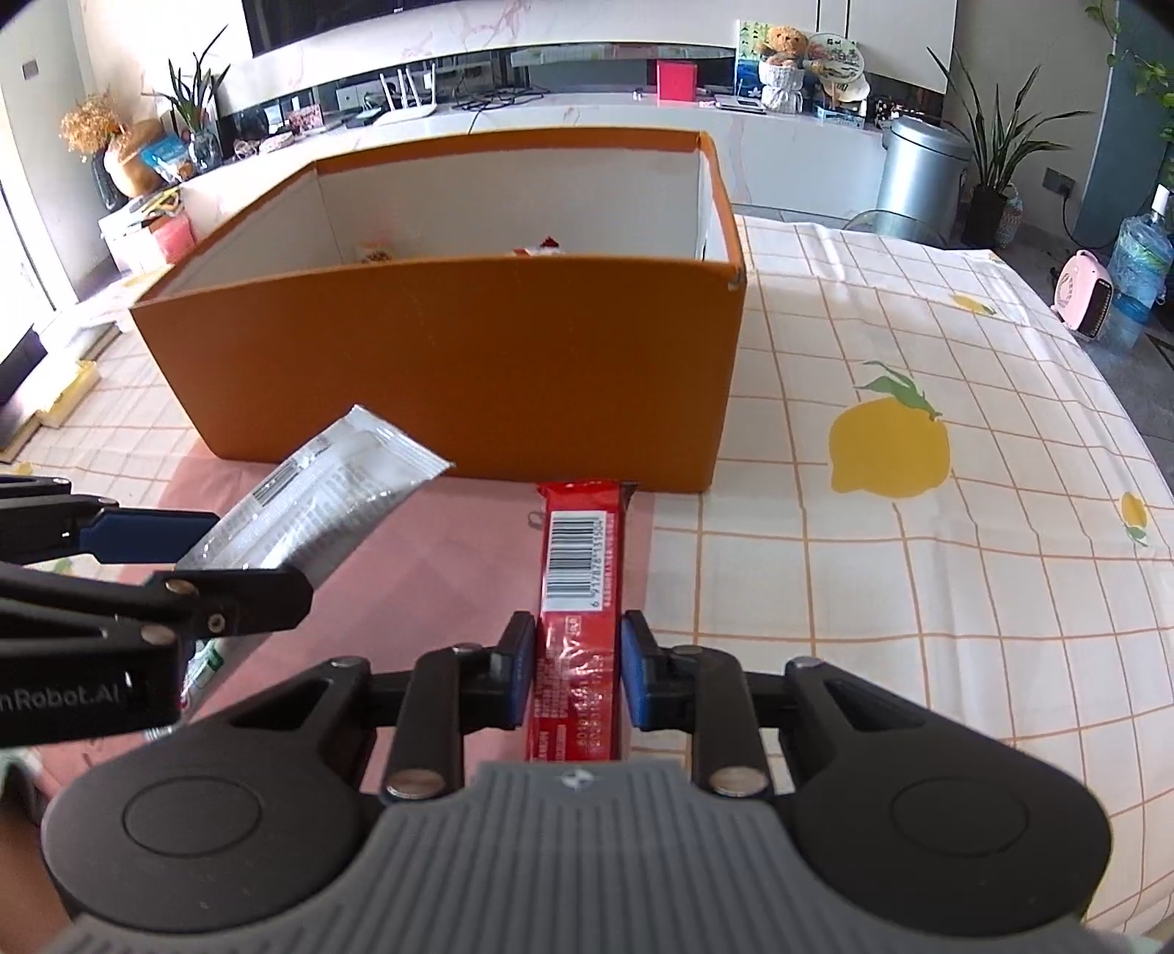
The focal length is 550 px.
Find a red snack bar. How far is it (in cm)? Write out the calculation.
Position in the image: (577, 667)
Opposite edges: (540, 620), (618, 622)
Size in the image = sqrt((618 - 540)**2 + (622 - 620)**2) = 78 px
True size ~ 2.0 cm
Distance = focal length * true size / size in the image = 550 * 2.0 / 78 = 14.1 cm
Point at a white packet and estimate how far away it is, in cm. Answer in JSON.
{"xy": [336, 488], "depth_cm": 15.6}
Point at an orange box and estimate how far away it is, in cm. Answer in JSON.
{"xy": [580, 362], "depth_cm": 20.0}
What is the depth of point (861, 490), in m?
0.244
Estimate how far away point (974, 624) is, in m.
0.194
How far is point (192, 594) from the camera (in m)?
0.098
